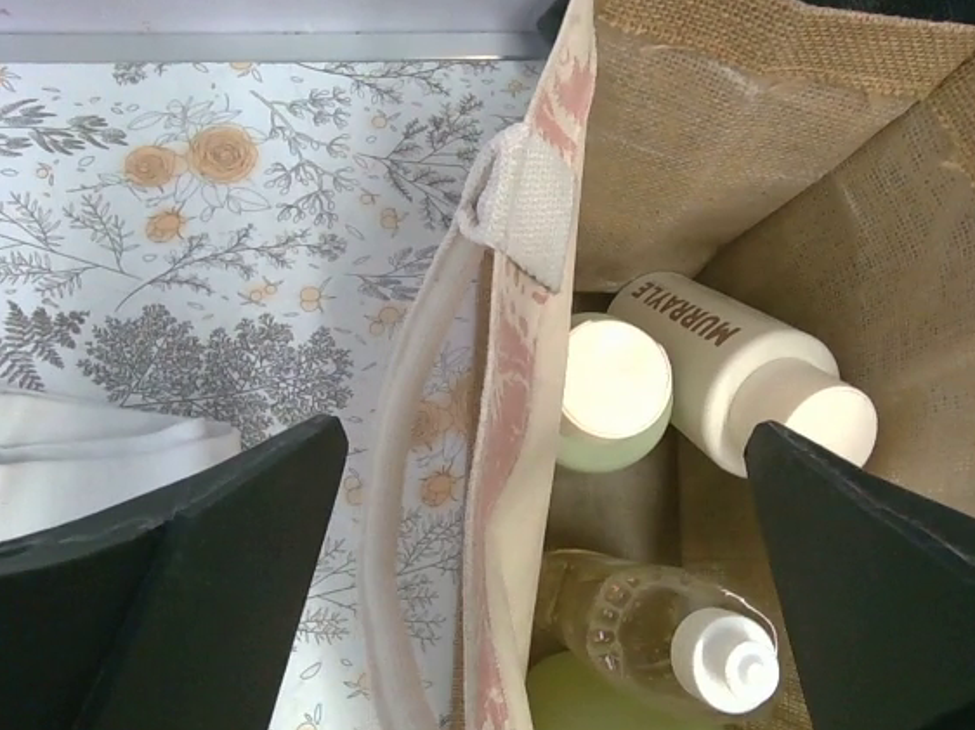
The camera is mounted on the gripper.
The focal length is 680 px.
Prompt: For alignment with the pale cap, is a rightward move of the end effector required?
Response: yes

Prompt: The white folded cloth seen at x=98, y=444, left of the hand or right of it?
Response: left

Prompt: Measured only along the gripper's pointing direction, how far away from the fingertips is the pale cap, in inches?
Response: 2.7

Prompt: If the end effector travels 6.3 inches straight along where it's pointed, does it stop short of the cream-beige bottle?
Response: no

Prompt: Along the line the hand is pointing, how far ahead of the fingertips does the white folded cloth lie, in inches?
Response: 4.1

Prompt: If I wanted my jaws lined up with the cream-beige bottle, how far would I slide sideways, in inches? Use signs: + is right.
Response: 3.1

